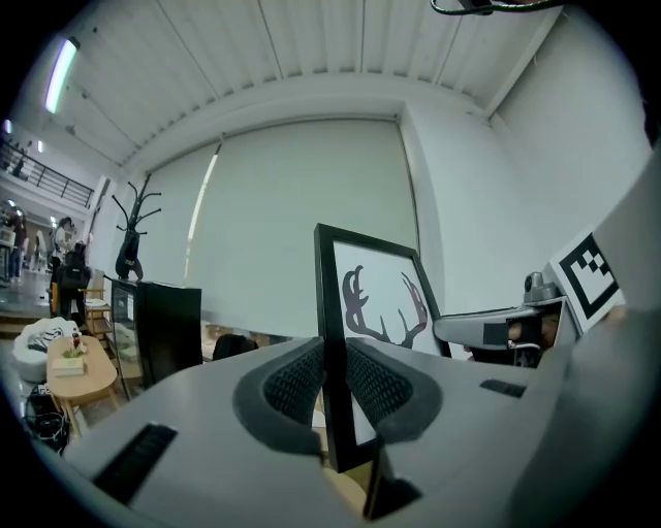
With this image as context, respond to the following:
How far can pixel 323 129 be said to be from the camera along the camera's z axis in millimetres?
1114

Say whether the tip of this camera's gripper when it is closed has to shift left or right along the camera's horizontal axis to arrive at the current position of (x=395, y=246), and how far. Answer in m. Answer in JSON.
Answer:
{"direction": "right", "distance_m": 0.068}

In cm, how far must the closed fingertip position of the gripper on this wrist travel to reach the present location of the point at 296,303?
84.0

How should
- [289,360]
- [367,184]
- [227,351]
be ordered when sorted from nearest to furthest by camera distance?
1. [289,360]
2. [227,351]
3. [367,184]

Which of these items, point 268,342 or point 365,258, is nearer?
point 365,258

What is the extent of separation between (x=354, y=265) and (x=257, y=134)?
176.6cm

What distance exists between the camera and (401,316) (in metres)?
0.141

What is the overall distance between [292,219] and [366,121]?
1167 millimetres

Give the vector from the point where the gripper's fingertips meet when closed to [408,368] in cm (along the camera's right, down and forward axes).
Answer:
(2.9, -0.1, -4.7)

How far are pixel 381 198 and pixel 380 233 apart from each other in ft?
0.840

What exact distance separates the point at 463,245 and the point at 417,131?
86.6cm

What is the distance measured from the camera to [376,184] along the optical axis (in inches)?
39.33

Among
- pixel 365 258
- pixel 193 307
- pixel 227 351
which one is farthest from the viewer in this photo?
pixel 227 351

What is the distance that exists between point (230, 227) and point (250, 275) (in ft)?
1.354

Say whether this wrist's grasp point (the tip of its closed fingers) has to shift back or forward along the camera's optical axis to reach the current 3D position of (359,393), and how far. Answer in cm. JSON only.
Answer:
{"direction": "back", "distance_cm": 2.6}

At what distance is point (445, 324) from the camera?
0.449 feet

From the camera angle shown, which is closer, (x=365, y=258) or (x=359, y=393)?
(x=359, y=393)

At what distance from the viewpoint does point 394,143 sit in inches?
41.61

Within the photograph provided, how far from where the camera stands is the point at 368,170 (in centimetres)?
102.0

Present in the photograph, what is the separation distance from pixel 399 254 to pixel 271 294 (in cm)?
89.4

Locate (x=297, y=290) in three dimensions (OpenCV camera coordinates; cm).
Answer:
(-20.4, 16.6, 91.1)

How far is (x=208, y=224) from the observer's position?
1.038 m

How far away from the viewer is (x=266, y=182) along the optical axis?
1.052m

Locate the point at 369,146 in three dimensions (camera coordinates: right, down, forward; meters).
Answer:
(0.297, -0.928, 1.058)

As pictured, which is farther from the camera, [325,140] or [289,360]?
[325,140]

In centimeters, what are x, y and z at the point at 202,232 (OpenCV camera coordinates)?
(-103.8, -24.3, 103.1)

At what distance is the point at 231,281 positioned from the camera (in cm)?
94.9
